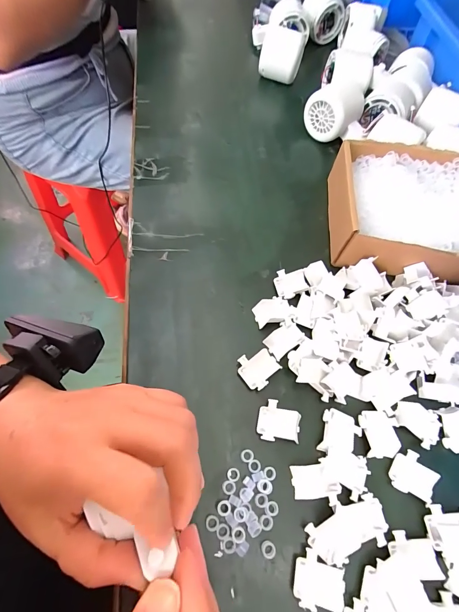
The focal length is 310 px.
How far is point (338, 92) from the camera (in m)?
0.387
